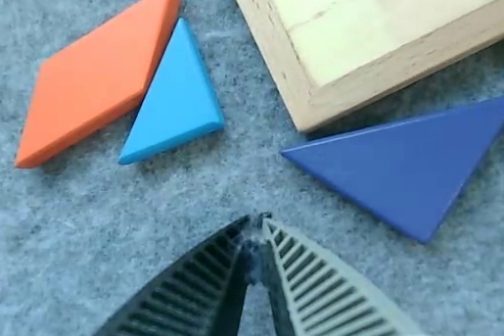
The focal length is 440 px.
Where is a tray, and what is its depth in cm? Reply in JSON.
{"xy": [377, 5], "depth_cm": 12.9}
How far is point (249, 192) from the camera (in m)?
0.136
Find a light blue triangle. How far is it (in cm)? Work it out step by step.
Location: (173, 97)
Edges: (148, 89), (224, 123)
Apparent size = √((224 - 148)² + (123 - 89)²) = 83 px
Physical size ≈ 2.6 cm
Depth = focal length · physical size / apparent size = 440 · 2.6 / 83 = 13.8 cm
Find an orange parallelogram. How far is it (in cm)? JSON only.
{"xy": [98, 72], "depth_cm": 13.6}
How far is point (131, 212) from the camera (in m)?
0.142
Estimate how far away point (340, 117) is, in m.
0.124
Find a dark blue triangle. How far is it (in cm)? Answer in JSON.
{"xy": [406, 166], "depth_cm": 11.9}
